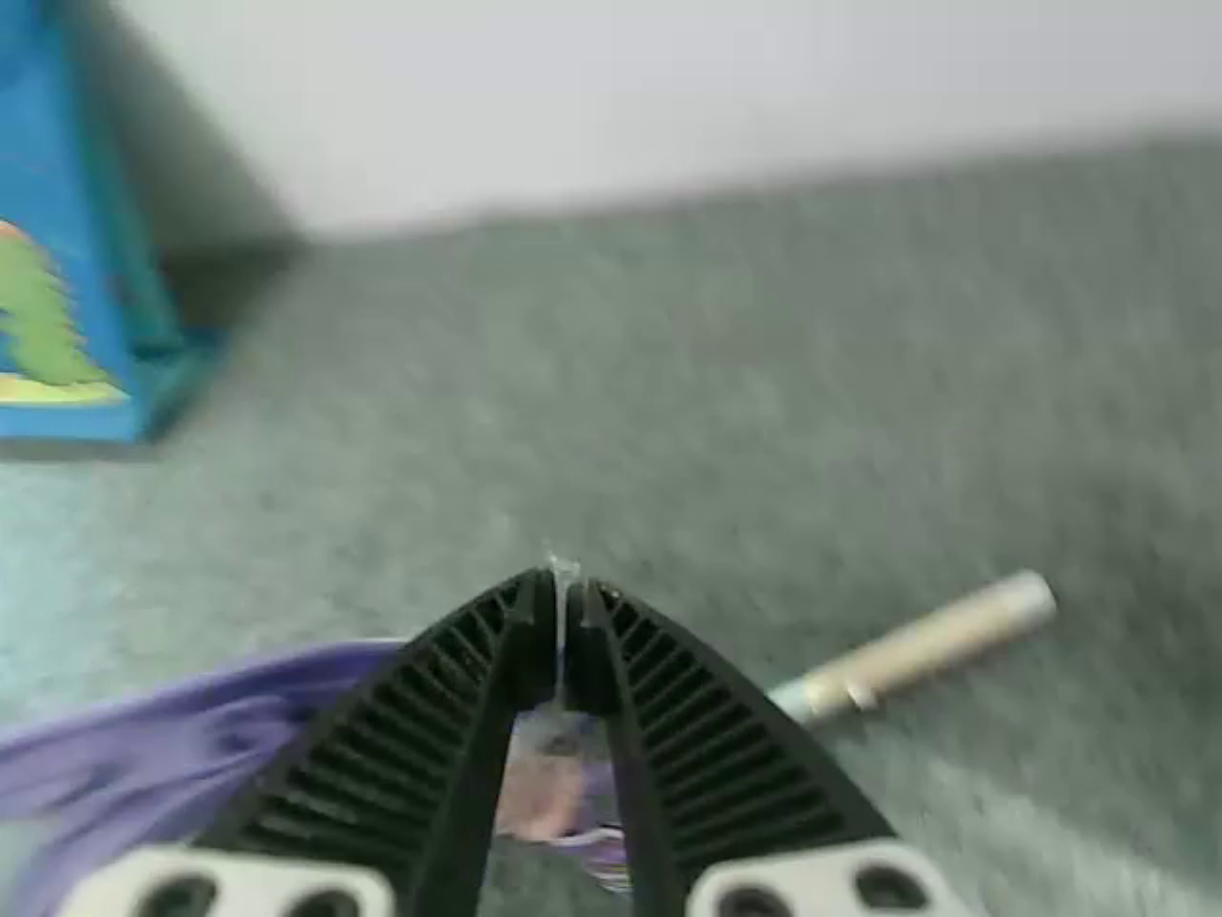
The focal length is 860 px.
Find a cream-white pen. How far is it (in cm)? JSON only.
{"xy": [1012, 606], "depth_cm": 26.9}
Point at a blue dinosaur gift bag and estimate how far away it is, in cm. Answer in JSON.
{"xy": [96, 348], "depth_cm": 46.4}
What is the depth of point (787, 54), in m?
0.368
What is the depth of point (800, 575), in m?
0.303
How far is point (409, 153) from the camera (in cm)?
46.1
